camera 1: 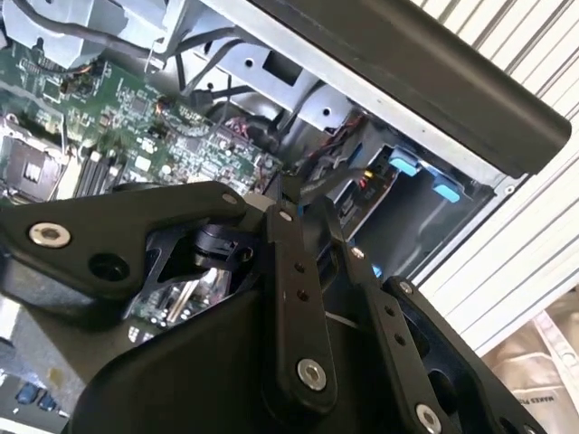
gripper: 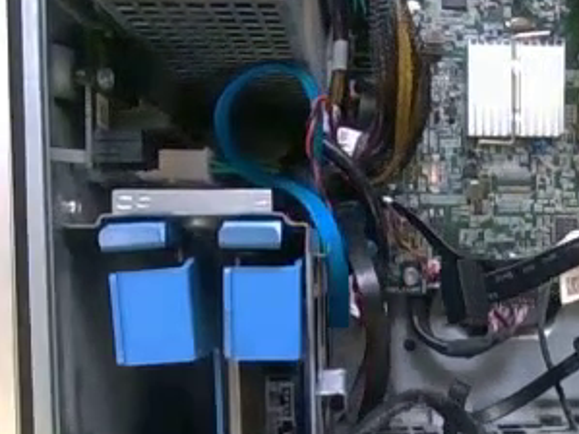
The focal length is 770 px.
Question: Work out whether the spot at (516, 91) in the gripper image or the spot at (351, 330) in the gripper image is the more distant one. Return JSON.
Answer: {"result": "spot at (516, 91) in the gripper image"}

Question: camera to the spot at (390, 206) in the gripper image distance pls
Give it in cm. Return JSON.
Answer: {"result_cm": 35}

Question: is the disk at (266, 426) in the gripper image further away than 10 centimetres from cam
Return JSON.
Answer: {"result": true}

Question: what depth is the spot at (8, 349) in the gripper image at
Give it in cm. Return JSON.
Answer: {"result_cm": 38}

